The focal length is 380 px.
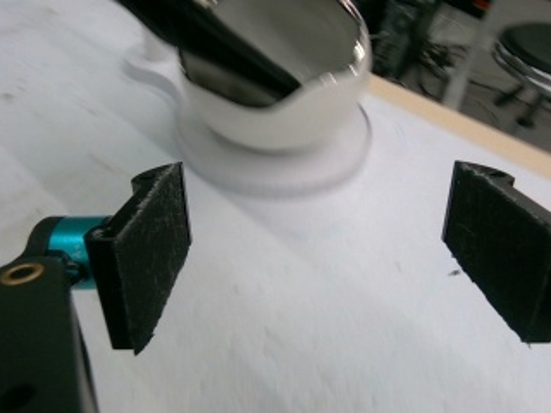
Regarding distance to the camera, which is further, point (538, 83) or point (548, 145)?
point (548, 145)

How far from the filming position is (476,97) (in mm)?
1635

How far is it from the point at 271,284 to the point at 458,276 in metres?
0.126

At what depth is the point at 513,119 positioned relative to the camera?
5.071 ft

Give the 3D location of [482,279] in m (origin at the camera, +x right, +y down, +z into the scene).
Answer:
(0.053, 0.019, 0.094)

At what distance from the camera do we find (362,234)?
0.855 ft

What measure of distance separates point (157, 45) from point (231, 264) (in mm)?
241

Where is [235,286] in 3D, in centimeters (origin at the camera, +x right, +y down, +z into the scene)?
(-2.4, 4.8, 22.6)

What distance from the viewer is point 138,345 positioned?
0.080 metres

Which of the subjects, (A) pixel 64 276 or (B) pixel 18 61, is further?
(B) pixel 18 61

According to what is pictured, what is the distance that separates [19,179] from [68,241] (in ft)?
0.754

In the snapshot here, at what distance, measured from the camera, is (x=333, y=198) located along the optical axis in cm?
28.2

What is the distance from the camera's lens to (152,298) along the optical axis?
0.086 m

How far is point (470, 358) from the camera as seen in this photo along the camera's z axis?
0.208 m

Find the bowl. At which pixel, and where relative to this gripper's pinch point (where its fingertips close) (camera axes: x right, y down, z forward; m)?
(274,121), offset (-0.013, -0.060, 0.124)

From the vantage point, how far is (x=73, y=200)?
10.20 inches

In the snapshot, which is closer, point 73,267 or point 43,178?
point 73,267
